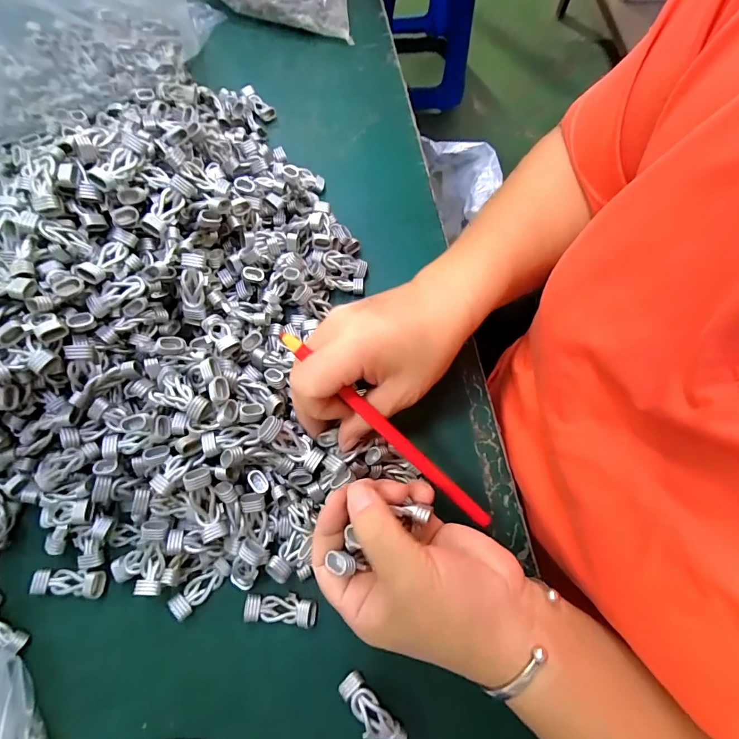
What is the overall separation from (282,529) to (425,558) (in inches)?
4.62

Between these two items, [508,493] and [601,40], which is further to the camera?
[601,40]

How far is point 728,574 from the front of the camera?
149mm

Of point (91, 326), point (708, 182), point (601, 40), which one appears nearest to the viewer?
point (708, 182)

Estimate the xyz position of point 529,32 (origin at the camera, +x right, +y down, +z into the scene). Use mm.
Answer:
(519, -1096, 1334)

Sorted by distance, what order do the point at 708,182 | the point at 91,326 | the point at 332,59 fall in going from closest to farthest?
the point at 708,182 → the point at 91,326 → the point at 332,59

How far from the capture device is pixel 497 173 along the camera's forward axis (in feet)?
1.809

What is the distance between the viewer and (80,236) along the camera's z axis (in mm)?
277

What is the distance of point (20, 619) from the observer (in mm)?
261

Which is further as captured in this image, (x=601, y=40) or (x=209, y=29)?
(x=601, y=40)

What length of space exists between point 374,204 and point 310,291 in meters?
0.120

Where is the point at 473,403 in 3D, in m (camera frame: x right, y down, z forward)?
(0.079, 0.026, 0.313)

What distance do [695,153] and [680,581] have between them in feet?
0.563

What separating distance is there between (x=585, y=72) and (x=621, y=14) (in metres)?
0.227

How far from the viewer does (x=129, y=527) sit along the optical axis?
279mm

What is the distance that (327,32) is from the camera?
0.435 meters

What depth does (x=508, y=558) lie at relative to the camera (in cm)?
21.2

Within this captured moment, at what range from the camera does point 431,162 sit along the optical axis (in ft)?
1.953

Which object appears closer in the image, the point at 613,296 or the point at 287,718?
the point at 613,296

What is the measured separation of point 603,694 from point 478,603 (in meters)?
0.064

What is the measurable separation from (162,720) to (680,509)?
0.994 feet

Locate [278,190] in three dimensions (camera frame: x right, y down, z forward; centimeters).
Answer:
(-7.4, -14.5, 33.3)

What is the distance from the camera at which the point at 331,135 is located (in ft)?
1.319
